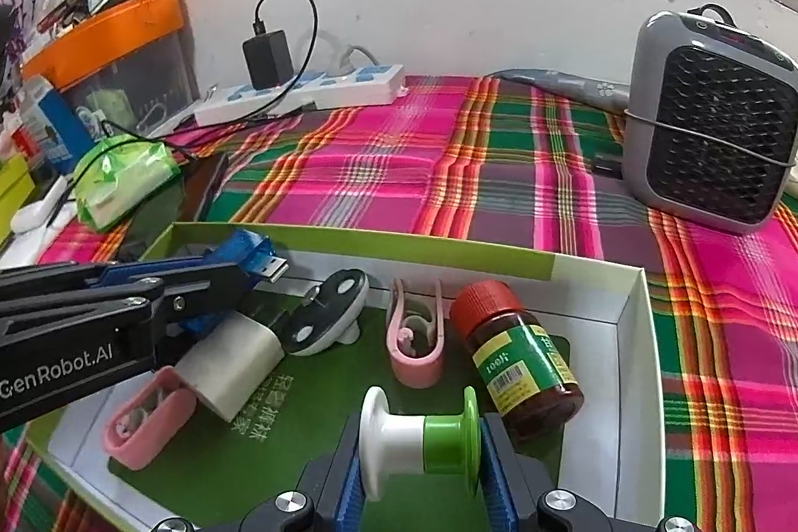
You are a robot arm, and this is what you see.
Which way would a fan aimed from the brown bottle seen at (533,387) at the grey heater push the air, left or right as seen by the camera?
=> right
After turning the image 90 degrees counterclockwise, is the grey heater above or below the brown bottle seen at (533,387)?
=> above
